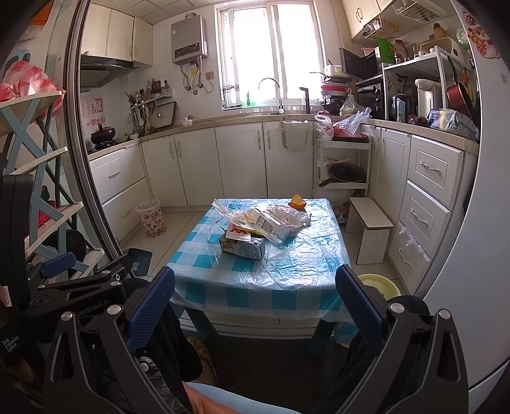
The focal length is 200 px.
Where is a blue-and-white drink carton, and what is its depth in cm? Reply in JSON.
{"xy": [243, 247], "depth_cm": 52.1}
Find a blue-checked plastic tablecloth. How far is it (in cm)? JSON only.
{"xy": [287, 274], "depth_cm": 45.7}
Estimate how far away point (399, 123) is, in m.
0.703
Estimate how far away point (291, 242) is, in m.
0.574
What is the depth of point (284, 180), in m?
1.510
